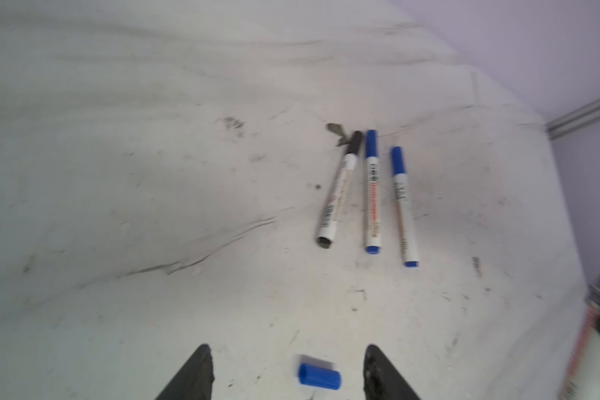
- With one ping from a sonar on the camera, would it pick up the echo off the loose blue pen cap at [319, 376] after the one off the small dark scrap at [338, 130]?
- No.
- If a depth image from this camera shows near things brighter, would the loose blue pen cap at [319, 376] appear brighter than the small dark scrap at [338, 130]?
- Yes.
